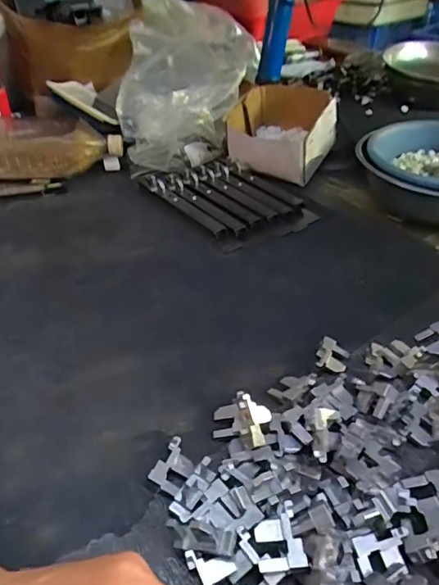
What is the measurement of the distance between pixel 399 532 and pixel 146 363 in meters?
0.226

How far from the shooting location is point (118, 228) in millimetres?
580

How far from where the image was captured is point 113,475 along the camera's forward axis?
32.3 cm

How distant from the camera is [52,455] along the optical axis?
1.093 ft

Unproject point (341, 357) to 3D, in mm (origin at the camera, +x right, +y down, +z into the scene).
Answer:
(106, 57, 410)

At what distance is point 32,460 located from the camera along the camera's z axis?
33.0 cm

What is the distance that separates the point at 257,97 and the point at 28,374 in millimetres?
563

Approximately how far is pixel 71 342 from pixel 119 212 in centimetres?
24.3

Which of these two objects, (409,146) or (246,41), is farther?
(246,41)

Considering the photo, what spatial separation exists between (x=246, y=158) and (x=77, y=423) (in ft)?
1.506

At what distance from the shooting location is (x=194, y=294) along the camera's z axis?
0.462 m

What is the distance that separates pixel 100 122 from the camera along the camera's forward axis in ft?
2.365

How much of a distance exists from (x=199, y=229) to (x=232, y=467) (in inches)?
12.43

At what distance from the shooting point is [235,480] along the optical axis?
315 millimetres

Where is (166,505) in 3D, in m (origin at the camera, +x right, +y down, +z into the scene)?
(-0.035, 0.140, 0.307)

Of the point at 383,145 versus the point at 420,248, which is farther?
the point at 383,145

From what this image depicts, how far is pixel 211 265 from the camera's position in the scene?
0.502 metres

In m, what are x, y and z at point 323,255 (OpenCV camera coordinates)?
(0.116, -0.042, 0.524)

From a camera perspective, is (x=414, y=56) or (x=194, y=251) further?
(x=414, y=56)

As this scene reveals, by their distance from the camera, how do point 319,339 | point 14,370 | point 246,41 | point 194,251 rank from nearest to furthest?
point 14,370, point 319,339, point 194,251, point 246,41

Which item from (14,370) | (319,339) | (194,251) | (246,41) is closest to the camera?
(14,370)

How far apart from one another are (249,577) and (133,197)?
0.491m

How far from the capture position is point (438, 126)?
2.254 feet
